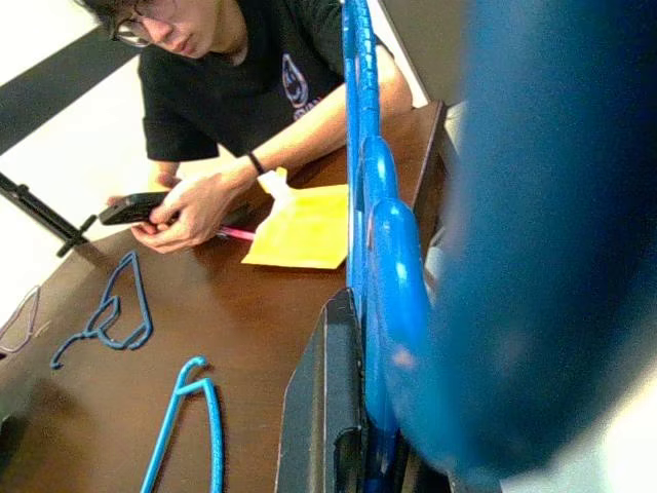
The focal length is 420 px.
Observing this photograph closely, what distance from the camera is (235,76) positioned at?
69.8 centimetres

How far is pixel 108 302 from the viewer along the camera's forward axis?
64.1cm

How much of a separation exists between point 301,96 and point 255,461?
0.58 metres

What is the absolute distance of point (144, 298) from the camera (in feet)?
1.88

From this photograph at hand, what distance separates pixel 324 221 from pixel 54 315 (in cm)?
67.7

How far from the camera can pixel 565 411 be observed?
0.07 m

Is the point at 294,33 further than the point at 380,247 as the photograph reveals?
Yes

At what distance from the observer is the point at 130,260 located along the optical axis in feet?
2.47

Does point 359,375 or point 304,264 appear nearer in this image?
point 359,375

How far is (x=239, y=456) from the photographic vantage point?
0.27 m

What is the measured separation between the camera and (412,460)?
0.214 ft

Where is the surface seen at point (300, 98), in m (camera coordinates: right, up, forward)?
(-0.052, 0.229, 0.699)

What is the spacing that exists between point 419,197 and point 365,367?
12.70 inches

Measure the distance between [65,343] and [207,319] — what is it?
35.4 centimetres

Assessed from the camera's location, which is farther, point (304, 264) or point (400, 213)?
point (304, 264)

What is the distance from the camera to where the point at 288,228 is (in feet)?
1.43

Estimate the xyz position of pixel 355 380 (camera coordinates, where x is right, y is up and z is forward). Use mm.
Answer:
(4, -24, 69)
